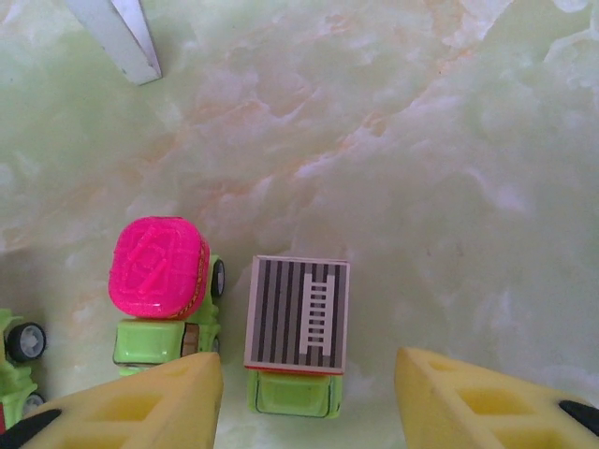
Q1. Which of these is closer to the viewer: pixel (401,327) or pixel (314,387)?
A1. Pixel (314,387), it seems.

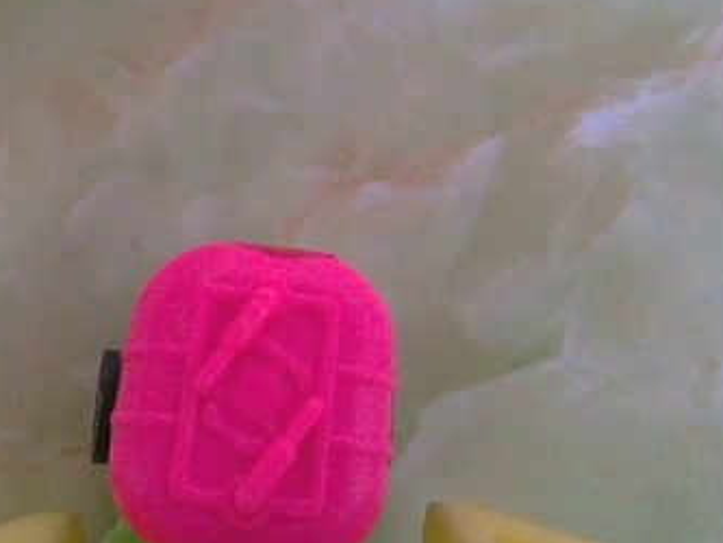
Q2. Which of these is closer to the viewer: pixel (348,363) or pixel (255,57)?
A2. Pixel (348,363), it seems.

